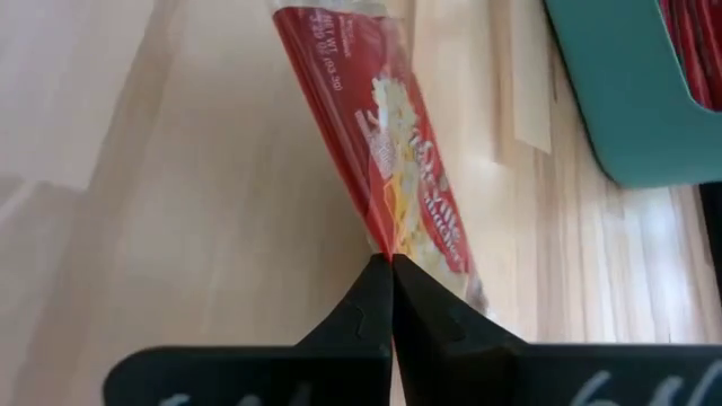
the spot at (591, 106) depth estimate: 29.6 centimeters
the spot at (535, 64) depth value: 29.7 centimeters
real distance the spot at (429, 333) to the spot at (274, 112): 14.2 centimeters
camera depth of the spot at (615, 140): 28.6 centimeters
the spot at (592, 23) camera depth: 28.2 centimeters
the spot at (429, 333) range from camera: 6.5 centimeters
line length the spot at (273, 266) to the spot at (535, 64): 26.8 centimeters
